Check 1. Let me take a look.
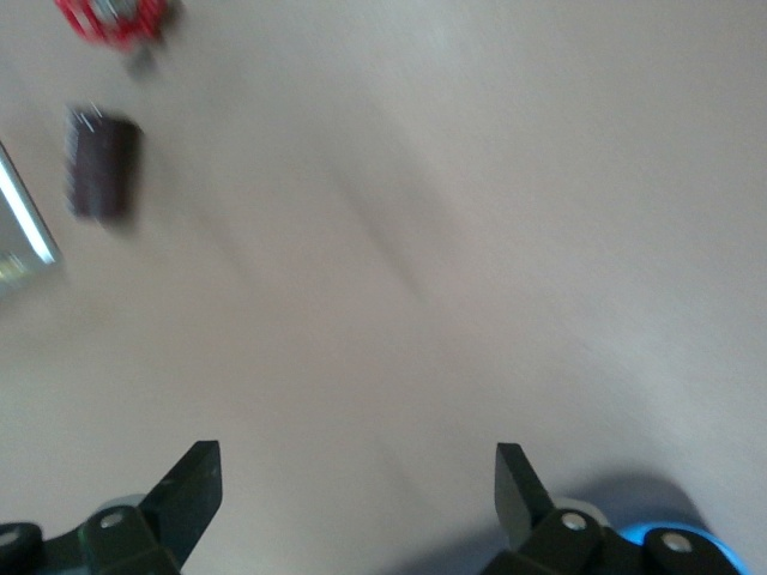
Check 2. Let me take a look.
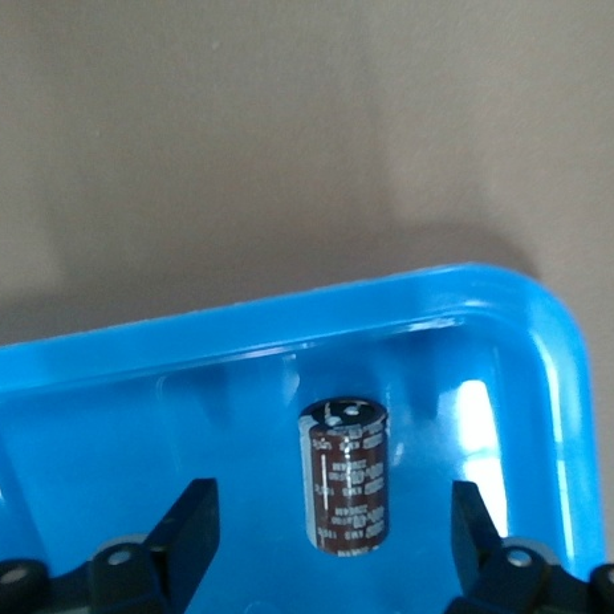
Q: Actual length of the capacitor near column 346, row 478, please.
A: 0.052 m
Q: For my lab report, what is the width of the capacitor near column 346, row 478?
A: 0.028 m
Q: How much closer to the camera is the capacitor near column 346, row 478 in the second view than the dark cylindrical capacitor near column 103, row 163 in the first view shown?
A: 0.102 m
